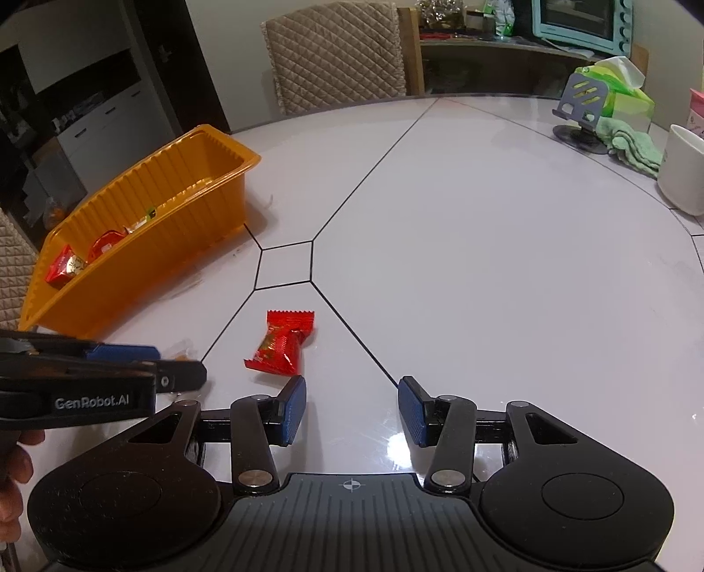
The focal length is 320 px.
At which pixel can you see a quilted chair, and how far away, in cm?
(339, 52), 82.5 cm

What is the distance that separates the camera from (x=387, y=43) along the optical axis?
795mm

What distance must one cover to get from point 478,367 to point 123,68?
3.246m

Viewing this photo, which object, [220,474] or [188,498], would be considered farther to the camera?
[220,474]

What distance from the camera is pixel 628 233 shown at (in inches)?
8.63

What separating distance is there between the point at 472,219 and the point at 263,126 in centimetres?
41.0

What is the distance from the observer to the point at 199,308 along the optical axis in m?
0.244

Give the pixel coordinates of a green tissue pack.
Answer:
(625, 88)

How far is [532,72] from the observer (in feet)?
3.063

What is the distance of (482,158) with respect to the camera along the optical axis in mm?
316

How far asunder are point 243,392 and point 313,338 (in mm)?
57

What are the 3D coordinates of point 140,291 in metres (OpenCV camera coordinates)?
(-0.200, -0.012, 0.265)

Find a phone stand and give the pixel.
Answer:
[581, 114]

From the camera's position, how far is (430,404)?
4.04 inches

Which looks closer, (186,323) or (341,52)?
(186,323)

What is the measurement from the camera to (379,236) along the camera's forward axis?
260 mm

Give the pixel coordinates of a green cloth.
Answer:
(633,147)

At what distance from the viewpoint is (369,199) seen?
29.2cm

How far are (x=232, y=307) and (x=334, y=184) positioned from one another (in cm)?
16.6

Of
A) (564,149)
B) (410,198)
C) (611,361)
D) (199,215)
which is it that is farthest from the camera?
(564,149)

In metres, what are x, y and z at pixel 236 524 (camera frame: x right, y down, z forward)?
(-0.019, 0.037, 0.044)
